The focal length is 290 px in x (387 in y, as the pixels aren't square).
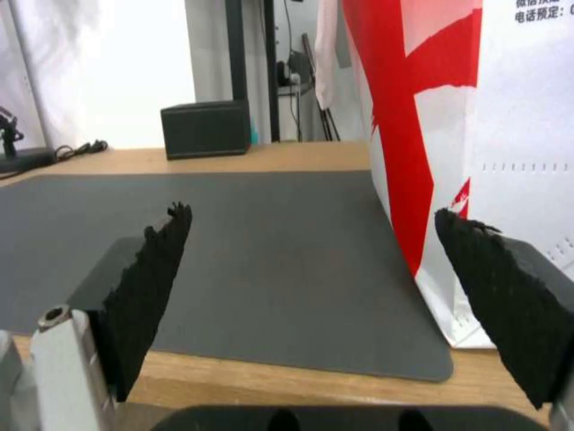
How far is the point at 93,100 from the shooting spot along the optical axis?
35.58 inches

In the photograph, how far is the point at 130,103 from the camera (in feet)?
2.91

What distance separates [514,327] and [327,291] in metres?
0.20

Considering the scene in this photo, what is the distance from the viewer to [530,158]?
17.6cm

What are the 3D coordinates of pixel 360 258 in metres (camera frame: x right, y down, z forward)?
(0.079, 0.035, 0.318)

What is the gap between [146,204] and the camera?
489 millimetres

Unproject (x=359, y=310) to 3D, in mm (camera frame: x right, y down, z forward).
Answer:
(62, 63, 253)

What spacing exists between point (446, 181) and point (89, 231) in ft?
1.50

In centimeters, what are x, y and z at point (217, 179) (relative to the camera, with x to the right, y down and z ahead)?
(-13.8, -5.2, 57.5)

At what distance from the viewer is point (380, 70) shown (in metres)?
0.23

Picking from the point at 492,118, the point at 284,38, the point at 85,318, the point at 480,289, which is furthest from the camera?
the point at 284,38

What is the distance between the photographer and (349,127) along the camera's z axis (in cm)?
302.1

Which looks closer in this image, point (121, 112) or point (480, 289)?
point (480, 289)

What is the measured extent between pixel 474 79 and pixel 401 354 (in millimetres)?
147

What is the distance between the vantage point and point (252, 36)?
137.4 centimetres

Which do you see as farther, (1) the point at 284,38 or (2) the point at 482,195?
(1) the point at 284,38

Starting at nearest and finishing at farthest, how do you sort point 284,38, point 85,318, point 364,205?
point 85,318, point 364,205, point 284,38

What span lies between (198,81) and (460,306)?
844 millimetres

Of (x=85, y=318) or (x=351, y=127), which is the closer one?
(x=85, y=318)

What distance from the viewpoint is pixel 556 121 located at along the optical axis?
0.17 m

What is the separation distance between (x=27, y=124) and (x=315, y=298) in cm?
110.2

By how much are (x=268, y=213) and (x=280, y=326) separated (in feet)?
0.65

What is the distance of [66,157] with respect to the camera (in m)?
0.83
